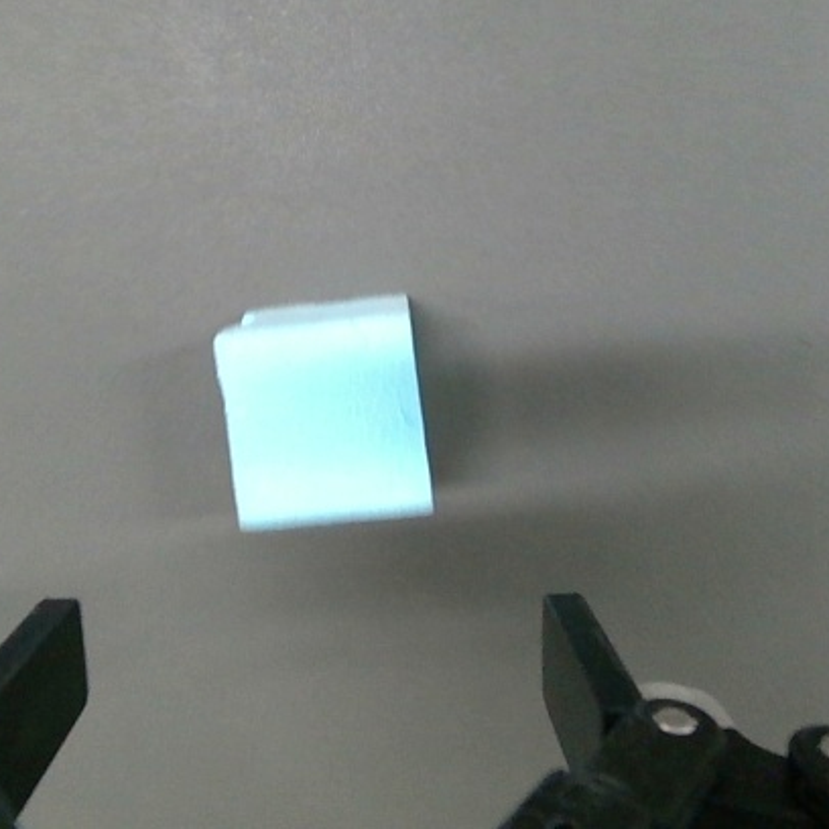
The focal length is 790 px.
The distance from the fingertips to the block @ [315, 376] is 0.078 m.
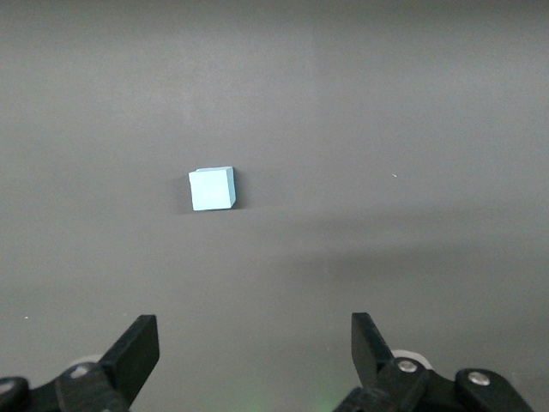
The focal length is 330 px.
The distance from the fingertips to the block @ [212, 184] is 0.362 m.
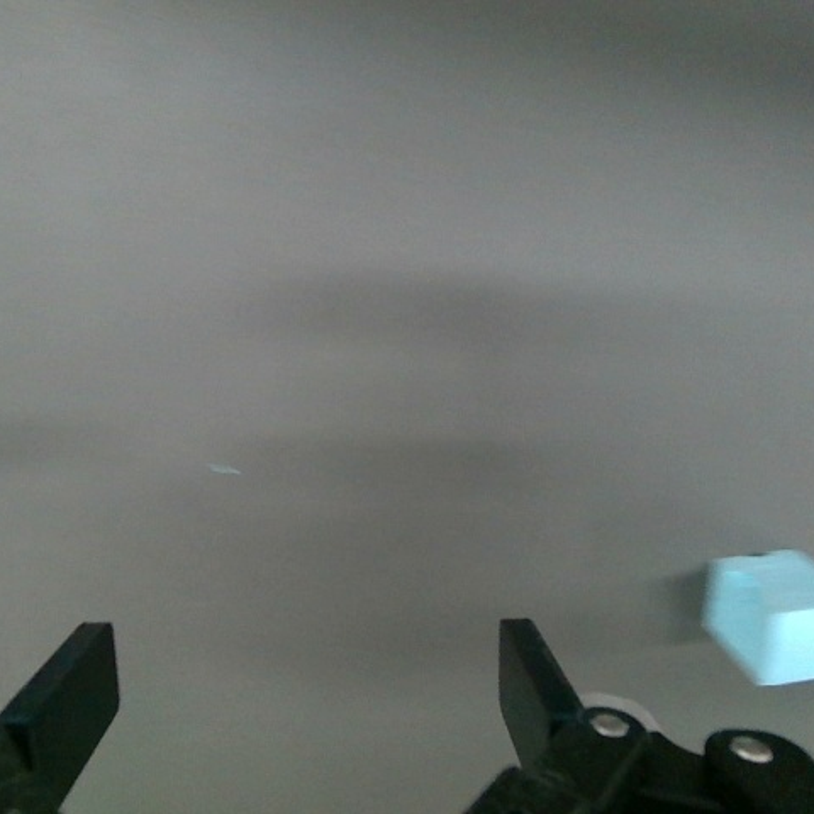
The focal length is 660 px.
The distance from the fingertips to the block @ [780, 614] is 0.381 m.
